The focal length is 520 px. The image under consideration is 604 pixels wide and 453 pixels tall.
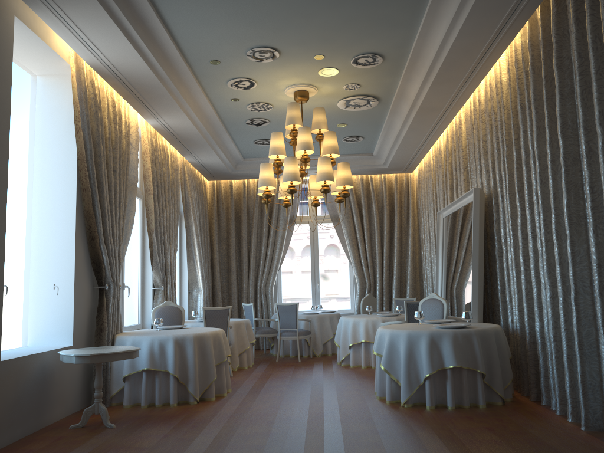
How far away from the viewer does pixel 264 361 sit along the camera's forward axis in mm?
9990

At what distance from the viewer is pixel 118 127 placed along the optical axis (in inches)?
291

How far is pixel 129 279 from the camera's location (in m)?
8.97

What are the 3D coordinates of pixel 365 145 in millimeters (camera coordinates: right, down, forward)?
(1346, -1705, 10999)

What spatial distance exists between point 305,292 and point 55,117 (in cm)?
1368

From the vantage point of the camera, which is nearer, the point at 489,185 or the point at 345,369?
the point at 489,185

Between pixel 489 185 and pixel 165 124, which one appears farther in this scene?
pixel 165 124

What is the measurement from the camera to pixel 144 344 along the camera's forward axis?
629 cm

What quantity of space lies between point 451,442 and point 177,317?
16.1 feet

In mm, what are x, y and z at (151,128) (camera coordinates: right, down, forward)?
(-2541, -1656, 8821)

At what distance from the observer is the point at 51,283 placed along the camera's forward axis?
6.14 m

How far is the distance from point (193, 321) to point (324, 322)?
2.76 metres

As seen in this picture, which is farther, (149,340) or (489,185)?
(489,185)

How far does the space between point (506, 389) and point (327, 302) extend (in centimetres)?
1325

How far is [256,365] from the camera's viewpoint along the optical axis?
9.45 m

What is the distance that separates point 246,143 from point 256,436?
6.84 meters

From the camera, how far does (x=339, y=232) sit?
41.4 feet

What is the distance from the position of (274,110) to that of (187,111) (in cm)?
146

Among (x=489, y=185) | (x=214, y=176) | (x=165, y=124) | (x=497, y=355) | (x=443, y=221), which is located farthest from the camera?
(x=214, y=176)

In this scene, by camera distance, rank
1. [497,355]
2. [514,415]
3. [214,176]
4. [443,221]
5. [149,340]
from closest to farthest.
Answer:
[514,415] < [497,355] < [149,340] < [443,221] < [214,176]

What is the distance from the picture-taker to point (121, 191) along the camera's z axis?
7.22 meters

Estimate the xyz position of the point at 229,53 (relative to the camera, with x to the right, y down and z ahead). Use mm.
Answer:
(-916, -2186, 6628)

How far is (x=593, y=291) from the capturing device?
4.75m
